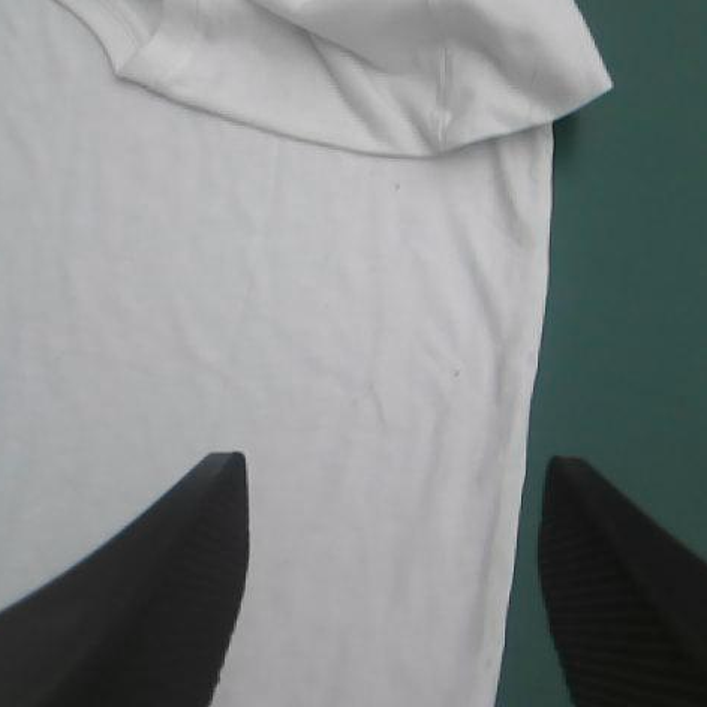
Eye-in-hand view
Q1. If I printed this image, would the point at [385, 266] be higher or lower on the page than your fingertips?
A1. higher

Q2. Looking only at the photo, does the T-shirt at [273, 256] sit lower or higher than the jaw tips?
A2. higher

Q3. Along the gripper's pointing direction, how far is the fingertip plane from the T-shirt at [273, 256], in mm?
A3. 268 millimeters

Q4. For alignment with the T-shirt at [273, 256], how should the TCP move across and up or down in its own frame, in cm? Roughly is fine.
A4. left: 6 centimeters, down: 4 centimeters

